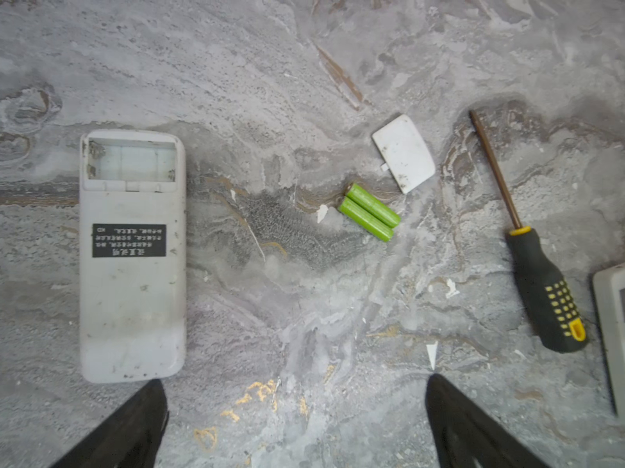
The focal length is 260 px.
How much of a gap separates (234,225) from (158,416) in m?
0.108

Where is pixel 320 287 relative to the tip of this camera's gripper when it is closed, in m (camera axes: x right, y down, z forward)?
(0.013, -0.018, 0.092)

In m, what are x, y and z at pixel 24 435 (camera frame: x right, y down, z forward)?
(-0.164, 0.107, 0.134)

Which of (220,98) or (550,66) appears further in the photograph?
(550,66)

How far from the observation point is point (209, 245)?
0.547 ft

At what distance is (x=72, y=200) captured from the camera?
0.483 ft

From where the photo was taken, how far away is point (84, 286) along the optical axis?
13.2 centimetres

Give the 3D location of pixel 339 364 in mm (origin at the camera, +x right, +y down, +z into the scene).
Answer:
(18, 86, 185)

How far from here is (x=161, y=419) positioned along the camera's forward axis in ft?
0.280

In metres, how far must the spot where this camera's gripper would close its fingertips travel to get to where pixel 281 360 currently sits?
0.087

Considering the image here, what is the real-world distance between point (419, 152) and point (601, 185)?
0.195 m

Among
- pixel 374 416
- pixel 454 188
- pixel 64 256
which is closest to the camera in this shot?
pixel 64 256

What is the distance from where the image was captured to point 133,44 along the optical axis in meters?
0.161

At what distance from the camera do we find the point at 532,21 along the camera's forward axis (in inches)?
9.88

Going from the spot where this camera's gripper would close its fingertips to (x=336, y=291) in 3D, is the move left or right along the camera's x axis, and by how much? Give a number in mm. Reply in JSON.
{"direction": "right", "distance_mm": 24}

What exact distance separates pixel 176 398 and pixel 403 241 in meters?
0.185

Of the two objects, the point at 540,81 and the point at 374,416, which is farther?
the point at 540,81

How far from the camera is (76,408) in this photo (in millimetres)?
141

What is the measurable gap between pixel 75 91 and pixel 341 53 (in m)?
0.177

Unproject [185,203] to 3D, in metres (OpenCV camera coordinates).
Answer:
(-0.077, -0.017, 0.153)

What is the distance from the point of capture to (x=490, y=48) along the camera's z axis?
0.777ft

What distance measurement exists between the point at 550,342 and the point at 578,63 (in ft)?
0.776

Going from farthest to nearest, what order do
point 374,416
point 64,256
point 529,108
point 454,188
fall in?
point 529,108 > point 454,188 > point 374,416 > point 64,256

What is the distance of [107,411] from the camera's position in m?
0.146

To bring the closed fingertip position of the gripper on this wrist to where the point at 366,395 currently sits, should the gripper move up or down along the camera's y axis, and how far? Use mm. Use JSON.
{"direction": "down", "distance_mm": 55}

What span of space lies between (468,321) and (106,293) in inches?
9.90
